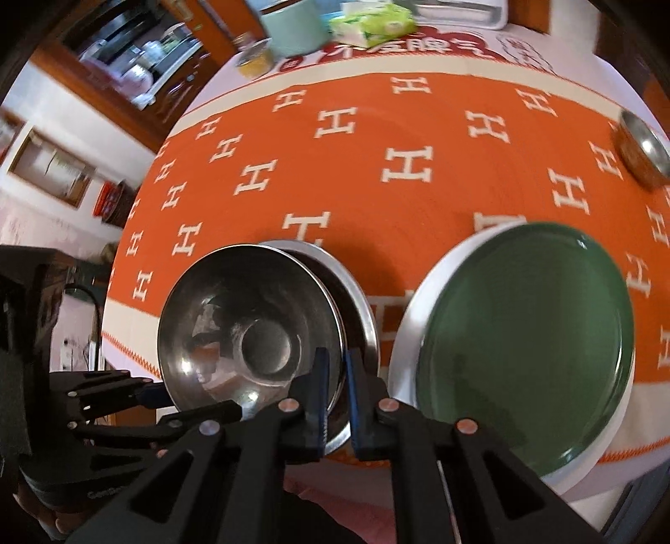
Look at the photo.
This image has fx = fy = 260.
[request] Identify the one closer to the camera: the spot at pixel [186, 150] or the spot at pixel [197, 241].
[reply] The spot at pixel [197, 241].
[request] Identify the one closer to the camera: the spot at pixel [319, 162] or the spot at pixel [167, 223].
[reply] The spot at pixel [319, 162].
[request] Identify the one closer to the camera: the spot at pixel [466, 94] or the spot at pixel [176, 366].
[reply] The spot at pixel [176, 366].
